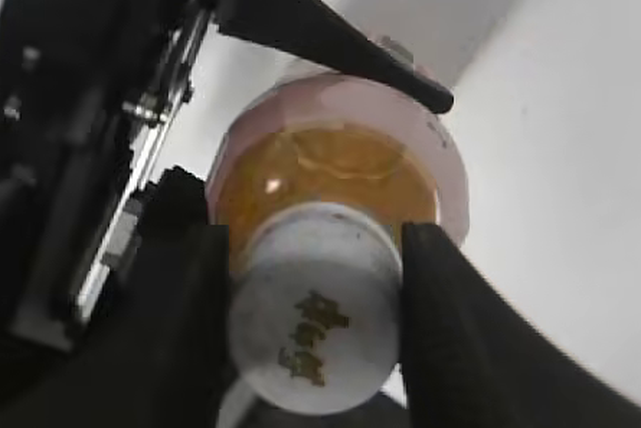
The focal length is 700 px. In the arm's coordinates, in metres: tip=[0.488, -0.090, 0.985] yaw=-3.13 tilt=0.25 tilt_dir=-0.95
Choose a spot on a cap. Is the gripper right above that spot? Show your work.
Cap: at (314, 330)
Going straight down, the gripper lands at: (317, 277)
Gap right in the picture ≈ 0.002 m
Gap up in the picture ≈ -0.001 m
Picture right, in the arm's axes = (cos(yaw), sin(yaw)) = (cos(-3.13), sin(-3.13)) = (-1.000, -0.012)
Picture up, in the arm's axes = (-sin(yaw), cos(yaw)) = (0.012, -1.000)
Move = gap right × picture right + gap up × picture up = 0.002 × (-1.000, -0.012) + (-0.001) × (0.012, -1.000) = (-0.002, 0.001) m
Target = tip + move = (0.488, -0.090) + (-0.002, 0.001) = (0.486, -0.089) m
Length of the move = √((-0.002)² + 0.001²) = 0.002 m
Lined up (within 0.02 m)? 0.002 < 0.02, so yes
